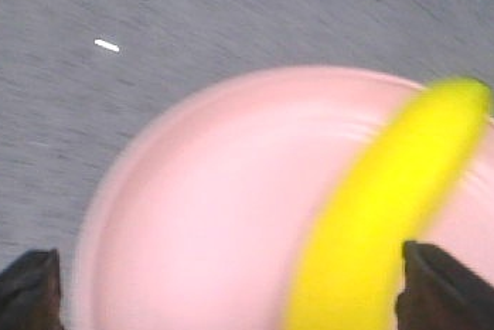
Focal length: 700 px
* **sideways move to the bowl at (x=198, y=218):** Left by 10 mm
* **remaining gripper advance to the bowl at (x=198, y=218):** 147 mm
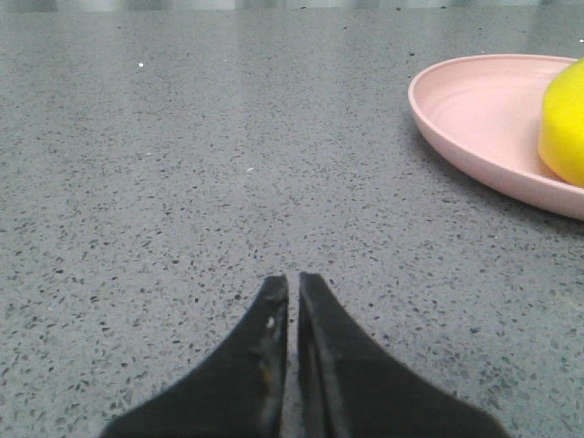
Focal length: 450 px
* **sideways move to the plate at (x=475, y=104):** Right by 127 mm
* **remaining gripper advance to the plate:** 211 mm
